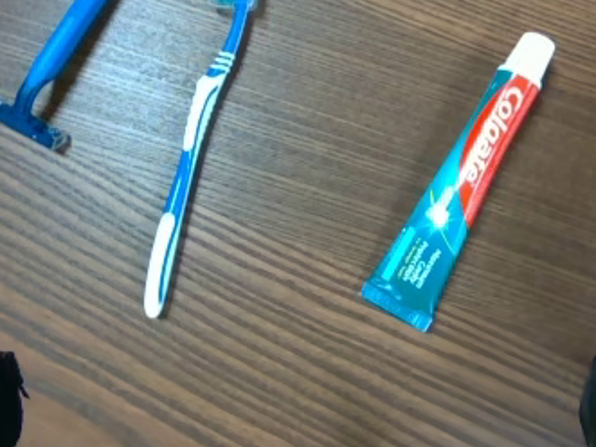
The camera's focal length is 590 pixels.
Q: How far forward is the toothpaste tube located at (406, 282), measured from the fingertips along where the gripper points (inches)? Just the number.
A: 5.7
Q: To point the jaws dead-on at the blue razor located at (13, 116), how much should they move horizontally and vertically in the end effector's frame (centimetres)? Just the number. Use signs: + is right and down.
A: -13.9, +2.5
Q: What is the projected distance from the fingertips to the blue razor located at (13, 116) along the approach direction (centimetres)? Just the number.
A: 19.1
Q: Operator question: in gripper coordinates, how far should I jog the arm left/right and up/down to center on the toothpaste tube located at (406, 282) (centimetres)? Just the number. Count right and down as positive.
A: +4.6, +8.8
